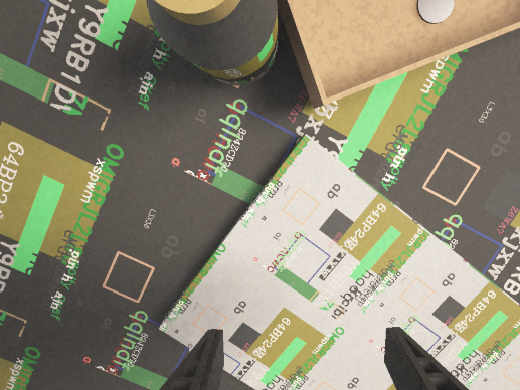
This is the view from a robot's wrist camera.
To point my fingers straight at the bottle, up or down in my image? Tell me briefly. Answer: Up, in the image.
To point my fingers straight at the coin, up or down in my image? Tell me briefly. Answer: Up, in the image.
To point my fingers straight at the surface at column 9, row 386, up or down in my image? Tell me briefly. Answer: Down, in the image.
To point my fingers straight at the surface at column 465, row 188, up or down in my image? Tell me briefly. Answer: Up, in the image.
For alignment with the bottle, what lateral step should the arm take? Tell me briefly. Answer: Best guess: 0.028 m left.
